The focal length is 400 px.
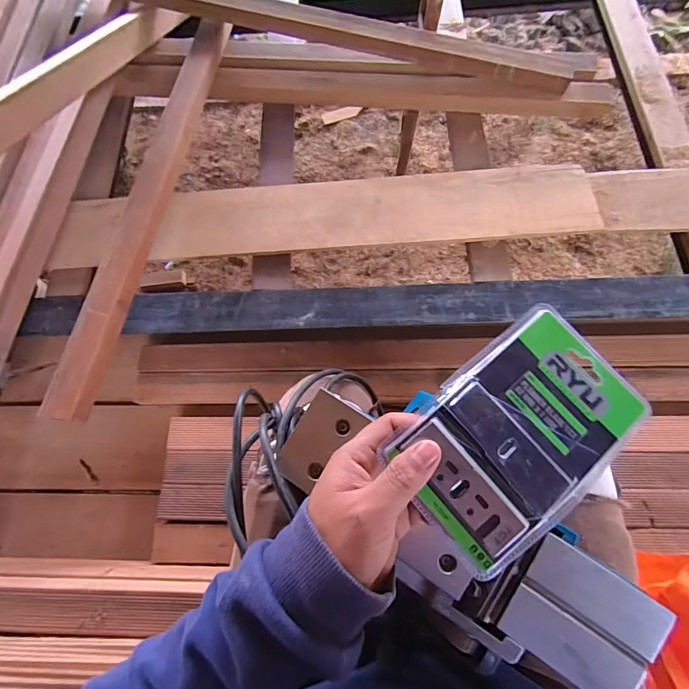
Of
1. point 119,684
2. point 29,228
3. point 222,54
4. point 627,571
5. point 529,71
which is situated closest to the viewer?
point 119,684

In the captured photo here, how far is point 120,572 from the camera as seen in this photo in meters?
0.741

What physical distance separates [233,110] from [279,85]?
1.599 meters

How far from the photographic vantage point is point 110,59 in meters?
1.045

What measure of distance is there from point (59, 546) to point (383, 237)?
0.987 meters

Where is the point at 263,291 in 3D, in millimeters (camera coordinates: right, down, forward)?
(-187, -122, 916)

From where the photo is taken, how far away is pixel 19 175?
3.103ft

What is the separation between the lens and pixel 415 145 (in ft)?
7.450

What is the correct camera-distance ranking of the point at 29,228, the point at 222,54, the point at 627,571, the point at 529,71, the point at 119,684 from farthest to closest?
the point at 222,54 → the point at 529,71 → the point at 29,228 → the point at 627,571 → the point at 119,684

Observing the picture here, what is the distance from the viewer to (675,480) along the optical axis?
31.02 inches

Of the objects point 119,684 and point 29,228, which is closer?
point 119,684

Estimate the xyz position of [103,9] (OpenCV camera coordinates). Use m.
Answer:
(-0.743, -1.034, 1.224)

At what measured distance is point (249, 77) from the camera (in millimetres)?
1167

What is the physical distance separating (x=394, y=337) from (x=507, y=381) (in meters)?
0.668

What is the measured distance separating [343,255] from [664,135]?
1.263 m

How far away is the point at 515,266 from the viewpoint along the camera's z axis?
1917 mm

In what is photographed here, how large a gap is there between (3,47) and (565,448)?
174.0cm

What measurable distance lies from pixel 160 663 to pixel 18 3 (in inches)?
72.17

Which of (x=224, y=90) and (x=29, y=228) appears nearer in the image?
(x=29, y=228)

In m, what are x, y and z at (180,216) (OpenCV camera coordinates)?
(-0.396, -0.310, 0.959)

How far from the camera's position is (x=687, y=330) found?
3.162 feet

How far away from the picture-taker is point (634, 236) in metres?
1.964
